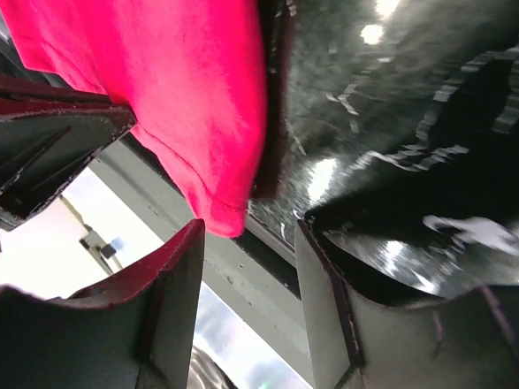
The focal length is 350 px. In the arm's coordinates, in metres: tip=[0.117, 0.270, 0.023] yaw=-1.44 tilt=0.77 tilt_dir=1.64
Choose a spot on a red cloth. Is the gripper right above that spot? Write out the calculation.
Red cloth: pixel (159, 37)
Going straight down, the gripper lands at: (273, 205)
Gap right in the image ≈ -0.050 m
Gap up in the image ≈ 0.064 m
Image right, in the arm's axes = (cos(yaw), sin(yaw)) = (cos(-1.44), sin(-1.44)) = (0.130, -0.991)
Image up, in the arm's axes = (-sin(yaw), cos(yaw)) = (0.991, 0.130)
Move = gap right · image right + gap up · image up = -0.050 · (0.130, -0.991) + 0.064 · (0.991, 0.130) = (0.057, 0.058) m
New position = tip + move = (0.117, 0.270) + (0.057, 0.058) = (0.174, 0.328) m
Length of the move = √(0.057² + 0.058²) = 0.081 m
Lined up (within 0.02 m)? 0.081 ≥ 0.02, so no
